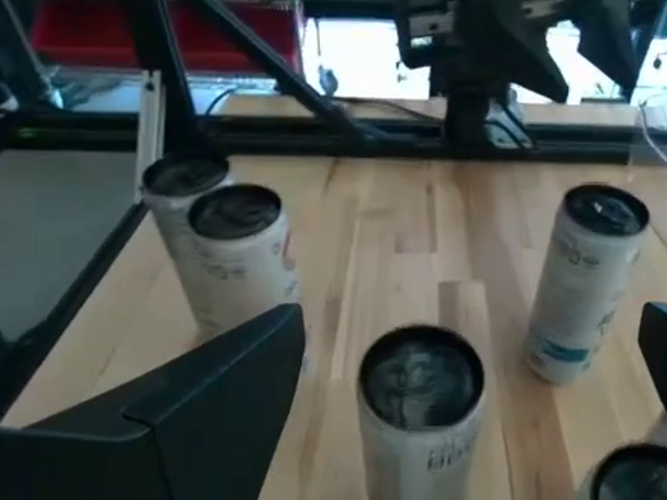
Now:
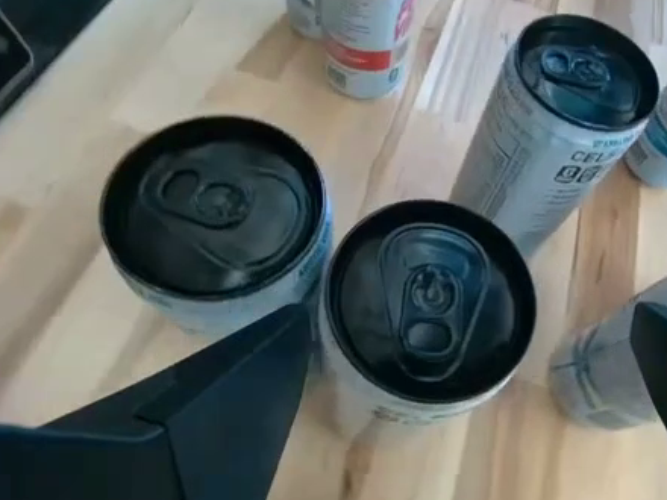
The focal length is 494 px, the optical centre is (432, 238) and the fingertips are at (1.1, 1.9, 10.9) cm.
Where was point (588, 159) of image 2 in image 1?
[445, 450]
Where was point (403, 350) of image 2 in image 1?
out of view
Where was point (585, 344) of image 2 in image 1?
out of view
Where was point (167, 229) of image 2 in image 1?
out of view
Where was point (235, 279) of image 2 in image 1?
out of view
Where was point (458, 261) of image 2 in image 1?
out of view
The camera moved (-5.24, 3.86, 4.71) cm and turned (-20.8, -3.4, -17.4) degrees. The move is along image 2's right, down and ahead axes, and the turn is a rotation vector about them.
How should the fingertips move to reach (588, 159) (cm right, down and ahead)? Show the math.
Match in image 1: (445, 450)
Lens distortion: small
Corrected for the turn = (445, 450) rotated by (20.8, 3.4, 17.4) degrees = (439, 260)
Disparity in x = 439 - 588 = -149 px
Pixels from centre = 439 - 432 = 7 px
Depth = (focal length * move right - pixels from centre * move ahead) / disparity = (494 * (-5.24) - 7 * 4.71) / (-149) = (-2588.56 - 32.97) / (-149) = -2621.53 / (-149) = 17.6 cm
Right of the camera = (x - centre x) * depth / focal length = (588 - 432) * 17.6 / 494 = 5.6 cm
Down from the camera = (y - centre y) * depth / focal length = (159 - 238) * 17.6 / 494 = -2.8 cm
Offset = (right, down, depth) - fingertips = (5.6, -2.8, 17.6) - (1.1, 1.9, 10.9) = (4.5, -4.7, 6.7) cm
Would the fingertips close on that exact spot? no
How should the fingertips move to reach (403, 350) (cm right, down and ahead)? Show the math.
Match in image 1: out of view, so can't triangulate
Depth by eye ≈ 11.9 cm
Right of the camera = (x - centre x) * depth / focal length = (403 - 432) * 11.9 / 494 = -0.7 cm
Down from the camera = (y - centre y) * depth / focal length = (350 - 238) * 11.9 / 494 = 2.7 cm
Offset = (right, down, depth) - fingertips = (-0.7, 2.7, 11.9) - (1.1, 1.9, 10.9) = (-1.8, 0.8, 1.0) cm
Would the fingertips close on that exact spot? maybe
